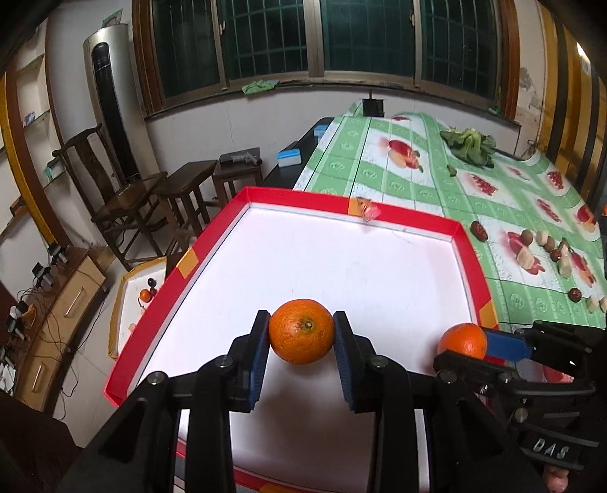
Input: The surface at (111, 253) is how far from the surface at (242, 231)? Reply in plain English.
Output: The surface at (242, 231) and the surface at (111, 253) are 175.5 cm apart.
Input: I need to know: is the tabletop at (417, 178) over 20 cm from the camera? Yes or no?
Output: Yes
Input: Depth reading at the shallow red-walled tray at (402, 219)? Reply in plain English.
Output: From the viewpoint of this photo, the shallow red-walled tray at (402, 219) is 23.9 cm away.
Input: From where this photo was taken, how far away is the surface at (266, 121)? Reply in plain English.
Output: The camera's distance to the surface at (266, 121) comes out to 128.5 cm.
Input: i need the depth for the surface at (370, 145)
Reply in plain English.
Output: The camera sees the surface at (370, 145) at a depth of 37.2 cm.
Input: Checking: how far is the surface at (242, 231) from my camera right now? Reply in plain English.
Output: The camera sees the surface at (242, 231) at a depth of 24.9 cm.
Input: Tell me the distance from the viewpoint to the surface at (370, 357). Reply in plain English.
Output: The surface at (370, 357) lies at roughly 7.7 cm from the camera.
